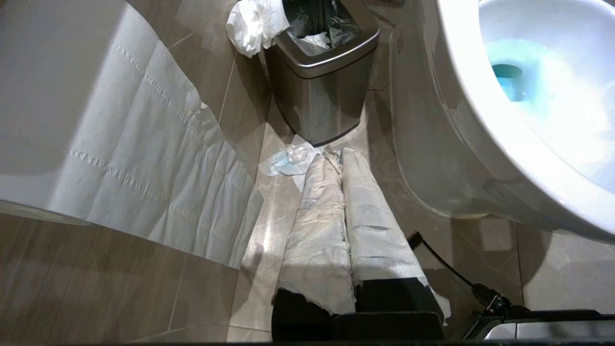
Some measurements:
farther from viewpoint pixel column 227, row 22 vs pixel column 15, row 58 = pixel column 227, row 22
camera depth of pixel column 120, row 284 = 30.7 centimetres
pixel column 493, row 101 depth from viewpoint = 35.1 centimetres
